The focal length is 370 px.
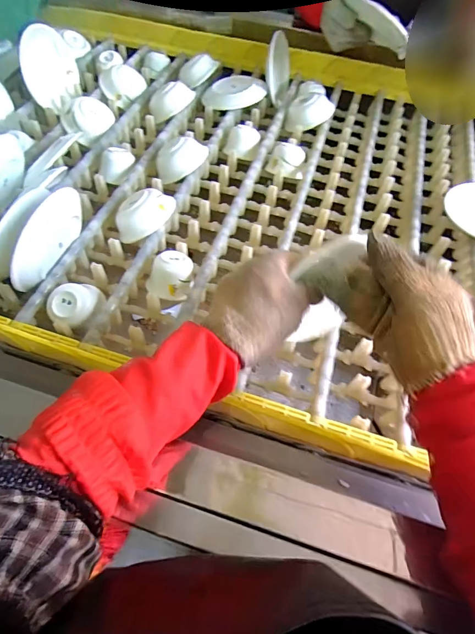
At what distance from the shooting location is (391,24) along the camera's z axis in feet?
2.227

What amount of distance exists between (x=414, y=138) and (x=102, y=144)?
672mm

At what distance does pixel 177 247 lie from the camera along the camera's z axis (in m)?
0.586

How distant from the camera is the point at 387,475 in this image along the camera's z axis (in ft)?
1.318

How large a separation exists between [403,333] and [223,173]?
523 millimetres

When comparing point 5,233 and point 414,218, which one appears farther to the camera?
point 414,218

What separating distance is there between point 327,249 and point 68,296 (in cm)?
36.1

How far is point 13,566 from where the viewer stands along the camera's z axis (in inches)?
7.65

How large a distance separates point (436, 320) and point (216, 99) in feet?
2.455

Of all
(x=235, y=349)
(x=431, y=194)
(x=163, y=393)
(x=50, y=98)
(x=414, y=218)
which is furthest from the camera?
(x=50, y=98)

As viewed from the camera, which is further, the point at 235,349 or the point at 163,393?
the point at 235,349

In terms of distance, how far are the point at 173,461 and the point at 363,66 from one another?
984 mm

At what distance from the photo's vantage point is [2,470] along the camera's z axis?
228 millimetres

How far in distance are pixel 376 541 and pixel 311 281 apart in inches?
9.40

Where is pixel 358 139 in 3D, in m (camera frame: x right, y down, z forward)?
(0.273, -0.402, 0.835)

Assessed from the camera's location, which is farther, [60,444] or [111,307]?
[111,307]

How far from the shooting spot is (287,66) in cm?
90.6

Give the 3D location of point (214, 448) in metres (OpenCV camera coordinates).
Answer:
(-0.025, 0.147, 0.412)

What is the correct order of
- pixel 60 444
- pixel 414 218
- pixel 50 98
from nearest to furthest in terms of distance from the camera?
pixel 60 444, pixel 414 218, pixel 50 98

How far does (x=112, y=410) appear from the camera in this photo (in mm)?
283

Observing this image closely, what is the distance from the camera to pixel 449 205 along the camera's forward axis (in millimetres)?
715

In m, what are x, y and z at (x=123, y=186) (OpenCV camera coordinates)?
(-0.206, -0.236, 0.669)

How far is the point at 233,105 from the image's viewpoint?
82.5cm
